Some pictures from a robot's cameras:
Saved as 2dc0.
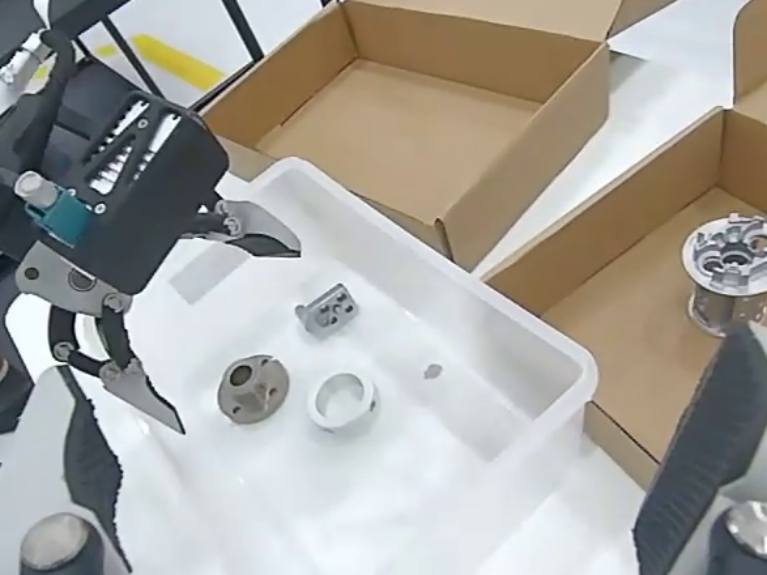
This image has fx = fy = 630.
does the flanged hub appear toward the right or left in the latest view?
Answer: left
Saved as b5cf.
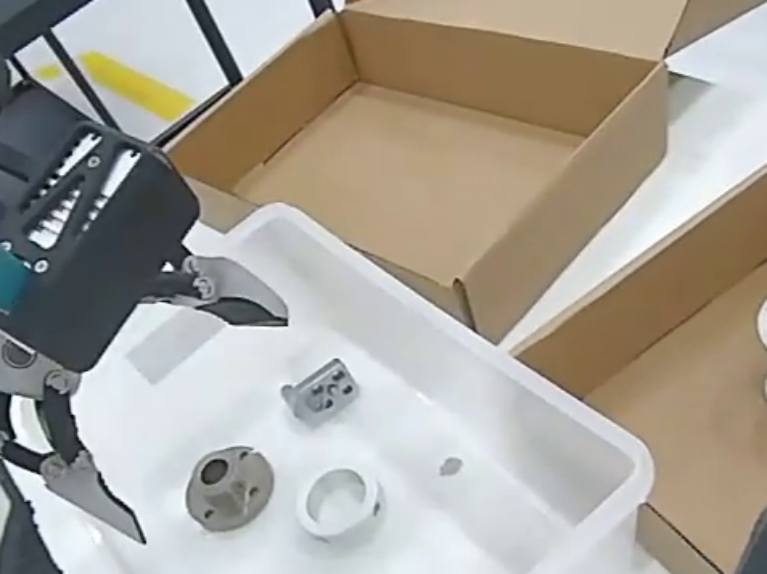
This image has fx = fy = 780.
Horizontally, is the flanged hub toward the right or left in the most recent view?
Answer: left
